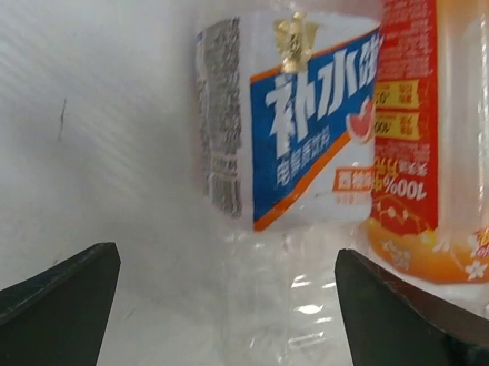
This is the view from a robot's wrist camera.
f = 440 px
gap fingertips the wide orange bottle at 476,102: 106 mm.
